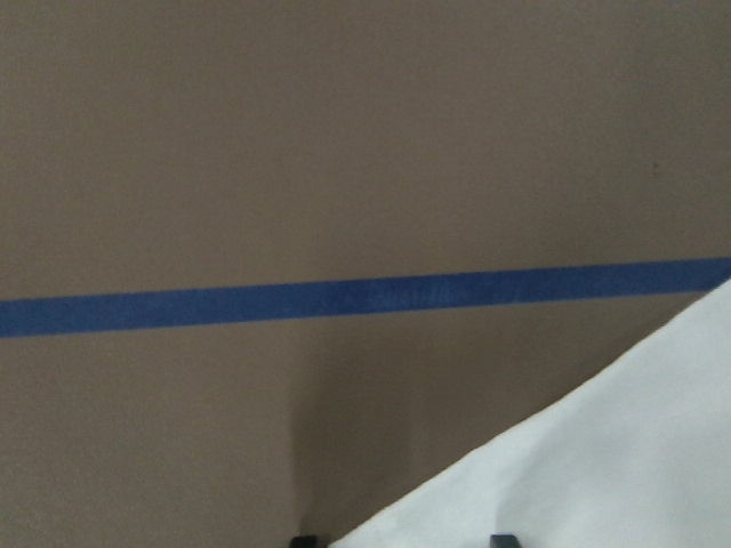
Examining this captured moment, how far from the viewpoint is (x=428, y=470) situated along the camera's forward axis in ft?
0.509

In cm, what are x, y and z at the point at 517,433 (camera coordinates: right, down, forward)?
(4.4, 4.5, 15.5)

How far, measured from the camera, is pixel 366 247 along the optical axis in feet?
0.500

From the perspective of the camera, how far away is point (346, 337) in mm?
152

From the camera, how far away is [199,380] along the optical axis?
14.8 centimetres

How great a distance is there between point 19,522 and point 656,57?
0.743ft

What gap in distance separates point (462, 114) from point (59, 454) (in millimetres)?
147

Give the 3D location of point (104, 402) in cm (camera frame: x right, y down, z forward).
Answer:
(-7.2, 3.4, 14.5)

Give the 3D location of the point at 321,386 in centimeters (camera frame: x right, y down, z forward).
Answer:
(-1.3, 3.1, 15.1)

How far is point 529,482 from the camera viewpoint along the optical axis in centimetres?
15.5

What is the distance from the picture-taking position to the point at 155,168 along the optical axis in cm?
14.6

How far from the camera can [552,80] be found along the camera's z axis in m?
0.158

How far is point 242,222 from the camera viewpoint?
0.488 feet

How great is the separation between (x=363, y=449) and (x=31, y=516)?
0.092 metres

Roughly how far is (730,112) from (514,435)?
120 millimetres

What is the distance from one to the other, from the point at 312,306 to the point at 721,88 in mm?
142

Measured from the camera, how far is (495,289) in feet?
0.514

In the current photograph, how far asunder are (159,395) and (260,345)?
0.031 meters
